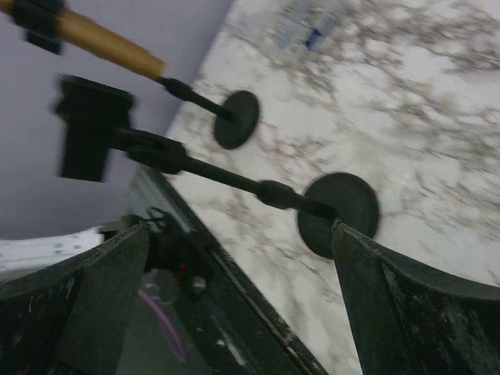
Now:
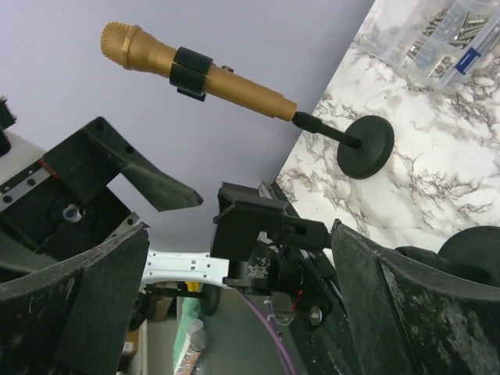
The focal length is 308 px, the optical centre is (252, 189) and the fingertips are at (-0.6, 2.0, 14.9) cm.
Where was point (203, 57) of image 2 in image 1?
out of view
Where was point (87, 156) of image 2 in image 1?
out of view
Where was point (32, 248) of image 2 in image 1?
out of view
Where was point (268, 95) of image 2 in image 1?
[133, 50]
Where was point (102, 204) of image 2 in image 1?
out of view
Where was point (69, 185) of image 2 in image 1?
out of view
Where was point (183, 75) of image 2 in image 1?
[29, 12]
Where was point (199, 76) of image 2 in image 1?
[49, 15]
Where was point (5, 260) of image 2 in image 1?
out of view
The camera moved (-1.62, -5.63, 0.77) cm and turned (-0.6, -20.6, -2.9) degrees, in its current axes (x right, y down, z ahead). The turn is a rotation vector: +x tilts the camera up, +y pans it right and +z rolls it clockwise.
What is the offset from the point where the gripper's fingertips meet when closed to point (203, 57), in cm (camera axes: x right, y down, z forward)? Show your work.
In image 1: out of view, so can't triangulate
Estimated depth ~ 34.4 cm
Right of the camera = (x - centre x) * depth / focal length = (203 - 252) * 34.4 / 308 = -5.5 cm
Down from the camera = (y - centre y) * depth / focal length = (57 - 189) * 34.4 / 308 = -14.7 cm
From the fingertips = (right, down, depth) - fingertips = (-5.5, -14.7, 34.4) - (-0.6, 2.0, 14.9) = (-4.9, -16.7, 19.5) cm
Would closing now pinch that exact spot? no
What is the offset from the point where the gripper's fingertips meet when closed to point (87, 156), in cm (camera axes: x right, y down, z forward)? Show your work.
In image 1: out of view, so can't triangulate
Estimated depth ~ 26.1 cm
Right of the camera = (x - centre x) * depth / focal length = (87 - 252) * 26.1 / 308 = -14.0 cm
Down from the camera = (y - centre y) * depth / focal length = (156 - 189) * 26.1 / 308 = -2.8 cm
From the fingertips = (right, down, depth) - fingertips = (-14.0, -2.8, 26.1) - (-0.6, 2.0, 14.9) = (-13.4, -4.8, 11.2) cm
Would closing now pinch that exact spot? no
